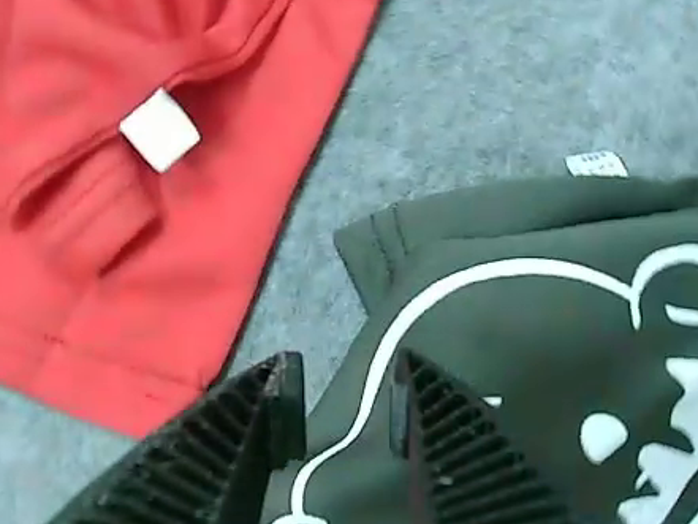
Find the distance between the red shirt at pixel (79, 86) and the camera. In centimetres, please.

18.2 cm

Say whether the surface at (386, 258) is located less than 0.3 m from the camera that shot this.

yes

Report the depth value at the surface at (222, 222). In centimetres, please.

19.7 cm

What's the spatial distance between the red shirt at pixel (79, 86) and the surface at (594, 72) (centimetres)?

13.9 cm

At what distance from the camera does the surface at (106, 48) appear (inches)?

7.1 in

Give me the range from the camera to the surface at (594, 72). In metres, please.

0.203 m

